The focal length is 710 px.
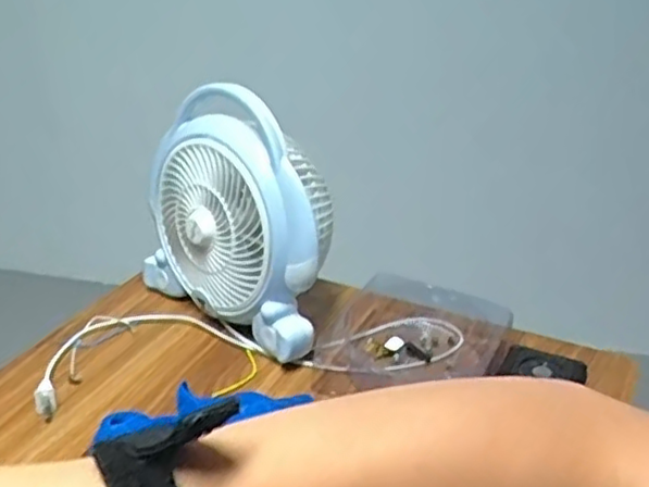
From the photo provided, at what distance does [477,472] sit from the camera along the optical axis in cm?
25.6

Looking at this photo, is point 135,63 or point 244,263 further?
point 135,63

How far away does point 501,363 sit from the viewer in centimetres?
73.4

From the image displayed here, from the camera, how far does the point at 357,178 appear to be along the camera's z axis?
1372 millimetres

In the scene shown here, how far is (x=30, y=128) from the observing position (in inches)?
88.01

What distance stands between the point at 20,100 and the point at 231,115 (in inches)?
66.86

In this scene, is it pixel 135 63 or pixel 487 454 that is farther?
pixel 135 63

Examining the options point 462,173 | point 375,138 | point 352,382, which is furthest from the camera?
point 375,138

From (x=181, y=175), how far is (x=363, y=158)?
608mm

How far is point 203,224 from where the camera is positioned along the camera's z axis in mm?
759

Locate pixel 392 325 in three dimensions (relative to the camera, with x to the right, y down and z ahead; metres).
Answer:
(0.076, 0.090, 0.785)

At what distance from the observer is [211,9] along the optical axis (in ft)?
4.897

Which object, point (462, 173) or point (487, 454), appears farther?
point (462, 173)

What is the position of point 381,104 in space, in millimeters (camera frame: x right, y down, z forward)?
(98, -241, 1237)

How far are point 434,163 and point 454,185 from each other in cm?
6.4

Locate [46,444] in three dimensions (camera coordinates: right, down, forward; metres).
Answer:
(-0.252, 0.182, 0.653)

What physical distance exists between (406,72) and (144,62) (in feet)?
3.114

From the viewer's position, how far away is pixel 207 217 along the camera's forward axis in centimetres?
75.7

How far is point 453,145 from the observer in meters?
1.022

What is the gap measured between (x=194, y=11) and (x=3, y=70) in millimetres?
926

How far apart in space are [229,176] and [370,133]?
0.599 metres

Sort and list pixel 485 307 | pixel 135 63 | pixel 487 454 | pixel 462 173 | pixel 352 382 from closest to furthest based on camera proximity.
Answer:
pixel 487 454, pixel 352 382, pixel 485 307, pixel 462 173, pixel 135 63

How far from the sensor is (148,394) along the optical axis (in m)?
0.717
